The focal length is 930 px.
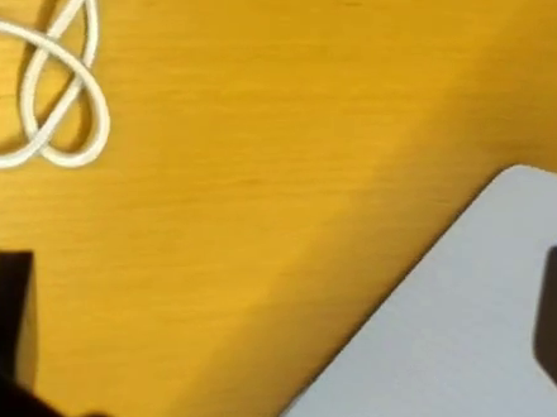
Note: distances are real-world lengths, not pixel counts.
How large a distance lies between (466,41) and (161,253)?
0.189 metres

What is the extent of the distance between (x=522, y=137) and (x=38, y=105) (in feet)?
0.869

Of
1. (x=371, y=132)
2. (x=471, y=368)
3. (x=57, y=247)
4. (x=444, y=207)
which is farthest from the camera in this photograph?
(x=444, y=207)

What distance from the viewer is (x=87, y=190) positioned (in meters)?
0.416

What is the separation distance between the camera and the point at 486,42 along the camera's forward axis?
495mm

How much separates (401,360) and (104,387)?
14.6 centimetres

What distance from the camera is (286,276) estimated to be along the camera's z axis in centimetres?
47.9

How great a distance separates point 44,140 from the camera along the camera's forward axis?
39.6 centimetres

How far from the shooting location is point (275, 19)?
17.18 inches

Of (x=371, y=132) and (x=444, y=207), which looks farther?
(x=444, y=207)

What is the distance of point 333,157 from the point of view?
47.2cm

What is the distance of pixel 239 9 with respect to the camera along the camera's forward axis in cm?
42.7

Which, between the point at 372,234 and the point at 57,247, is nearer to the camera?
the point at 57,247

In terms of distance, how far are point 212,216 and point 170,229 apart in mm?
22

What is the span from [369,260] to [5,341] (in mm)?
387

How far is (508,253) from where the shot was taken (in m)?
0.478

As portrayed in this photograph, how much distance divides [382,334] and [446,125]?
0.112m

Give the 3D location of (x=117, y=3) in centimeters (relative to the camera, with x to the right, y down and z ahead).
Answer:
(-7.0, -9.0, 39.8)

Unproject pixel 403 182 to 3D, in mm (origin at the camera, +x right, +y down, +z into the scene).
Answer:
(63, -14, 495)

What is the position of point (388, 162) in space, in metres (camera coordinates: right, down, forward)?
(0.054, -0.024, 0.488)

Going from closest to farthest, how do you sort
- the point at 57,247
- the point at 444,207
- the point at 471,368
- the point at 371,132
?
1. the point at 57,247
2. the point at 471,368
3. the point at 371,132
4. the point at 444,207

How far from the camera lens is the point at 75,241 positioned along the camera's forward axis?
1.378ft
